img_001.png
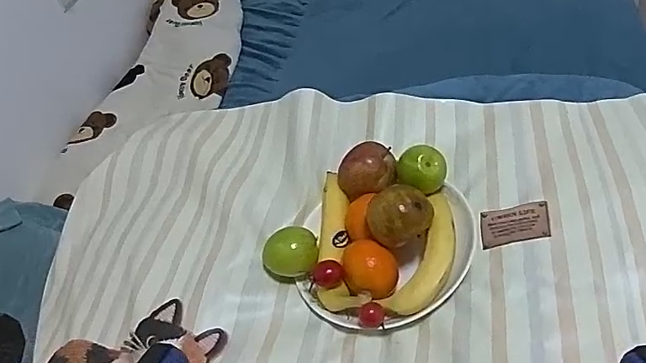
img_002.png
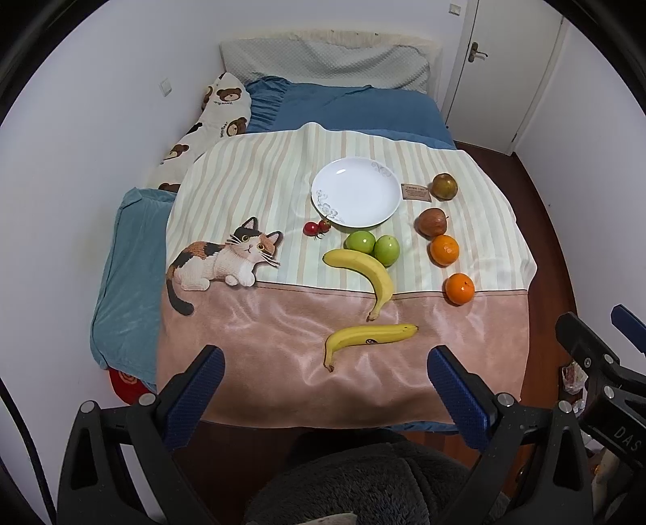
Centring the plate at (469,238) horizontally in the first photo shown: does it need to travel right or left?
left
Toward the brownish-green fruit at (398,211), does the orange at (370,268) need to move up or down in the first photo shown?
up
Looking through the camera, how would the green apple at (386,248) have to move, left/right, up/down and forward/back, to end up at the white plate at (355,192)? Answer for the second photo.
43 mm to the left; 134 mm up; 92 mm forward
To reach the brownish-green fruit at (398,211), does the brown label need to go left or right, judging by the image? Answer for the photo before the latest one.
left
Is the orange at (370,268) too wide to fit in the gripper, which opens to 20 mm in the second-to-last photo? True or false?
true
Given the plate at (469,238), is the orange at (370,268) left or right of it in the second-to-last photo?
left
